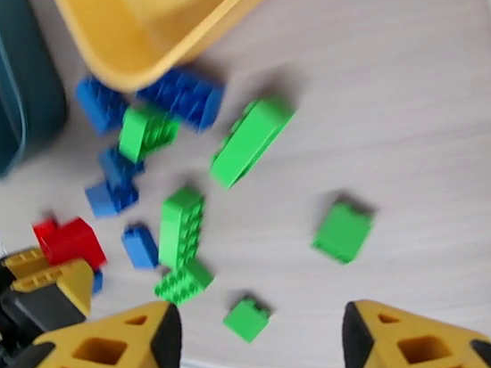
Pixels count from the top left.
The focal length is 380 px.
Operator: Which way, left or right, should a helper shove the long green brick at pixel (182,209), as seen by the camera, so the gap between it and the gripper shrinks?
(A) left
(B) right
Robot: (B) right
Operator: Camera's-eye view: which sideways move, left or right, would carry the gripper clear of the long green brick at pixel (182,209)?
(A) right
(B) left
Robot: (A) right
